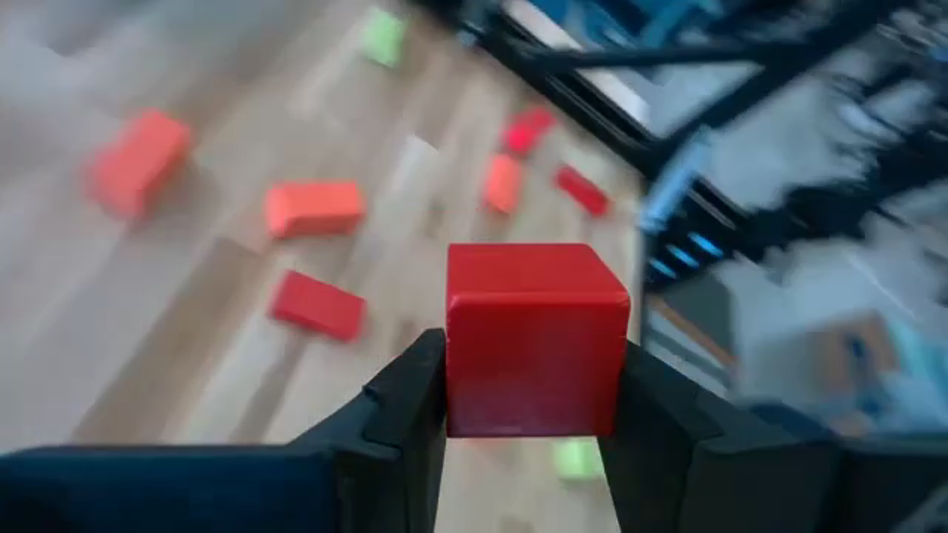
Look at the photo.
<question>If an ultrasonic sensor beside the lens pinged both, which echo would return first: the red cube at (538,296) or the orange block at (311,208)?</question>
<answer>the red cube</answer>
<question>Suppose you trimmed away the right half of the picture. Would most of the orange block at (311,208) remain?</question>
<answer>yes</answer>
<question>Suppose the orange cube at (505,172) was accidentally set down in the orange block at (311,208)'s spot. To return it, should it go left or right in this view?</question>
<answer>right</answer>
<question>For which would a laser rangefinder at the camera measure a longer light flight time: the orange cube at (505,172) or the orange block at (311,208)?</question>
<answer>the orange cube</answer>
